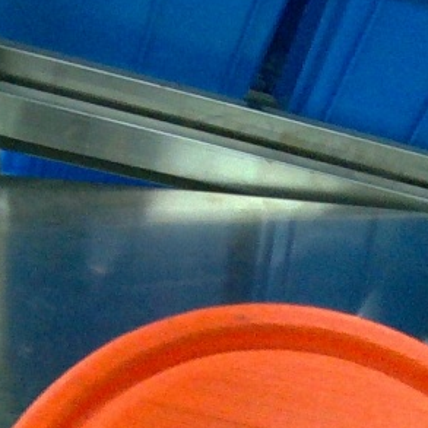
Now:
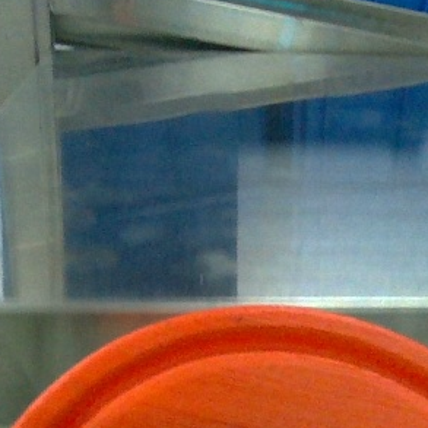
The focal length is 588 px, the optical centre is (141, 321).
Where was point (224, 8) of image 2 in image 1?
[188, 140]
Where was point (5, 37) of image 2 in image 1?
out of view
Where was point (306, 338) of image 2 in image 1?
on the gripper
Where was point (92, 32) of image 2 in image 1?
[40, 151]
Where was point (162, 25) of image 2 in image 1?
[118, 152]
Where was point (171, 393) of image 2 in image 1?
moved
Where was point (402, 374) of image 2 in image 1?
on the gripper
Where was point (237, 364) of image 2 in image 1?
moved
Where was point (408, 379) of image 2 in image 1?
on the gripper
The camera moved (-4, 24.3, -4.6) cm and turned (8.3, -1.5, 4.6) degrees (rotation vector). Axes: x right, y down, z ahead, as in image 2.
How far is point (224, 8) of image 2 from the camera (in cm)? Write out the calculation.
In image 1: (188, 140)
Lens distortion: too large to triangulate
Depth by eye ≈ 62.6 cm
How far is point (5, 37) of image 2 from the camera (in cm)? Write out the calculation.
In image 1: out of view, so can't triangulate
Depth by eye ≈ 61.4 cm
